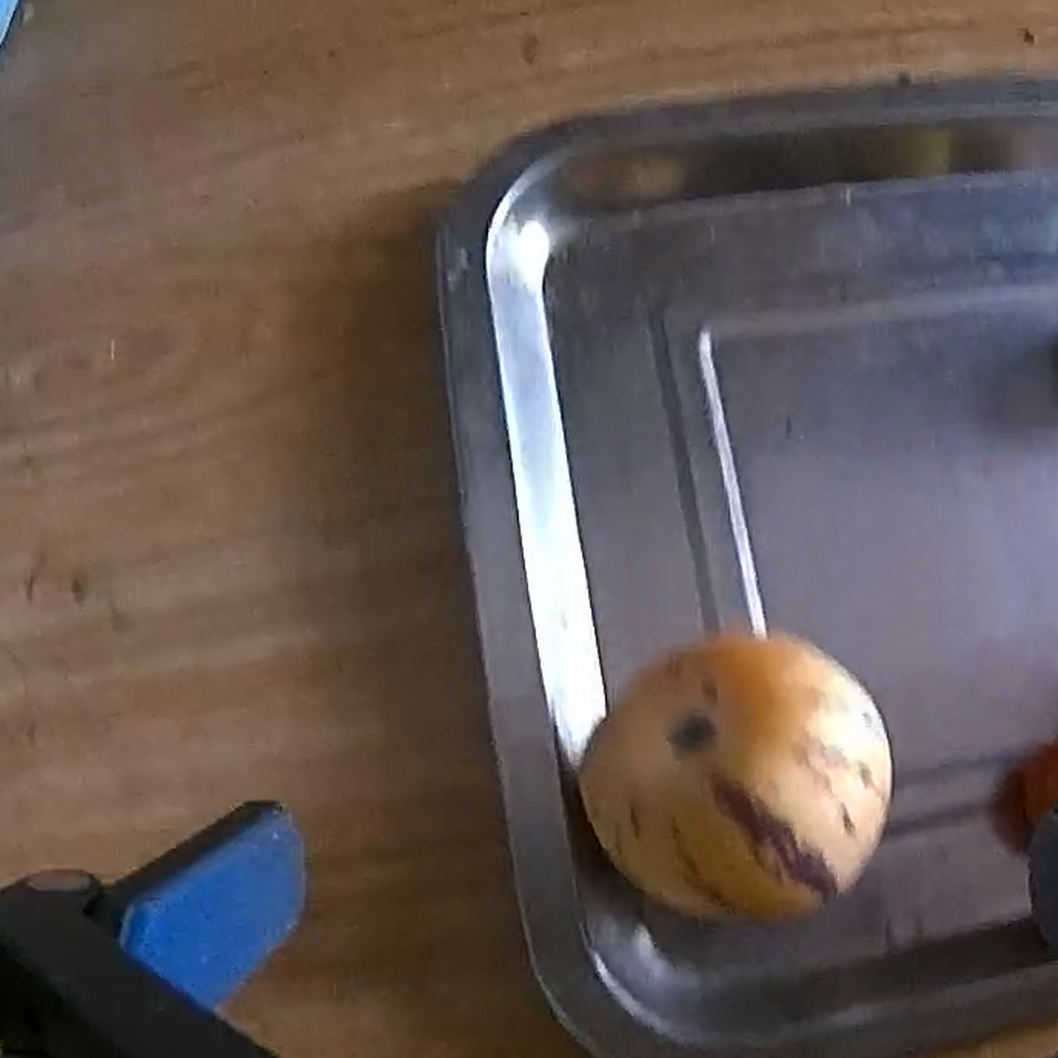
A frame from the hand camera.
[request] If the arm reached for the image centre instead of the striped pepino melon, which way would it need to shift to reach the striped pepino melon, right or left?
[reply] Right.
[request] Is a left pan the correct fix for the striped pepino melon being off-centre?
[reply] No.
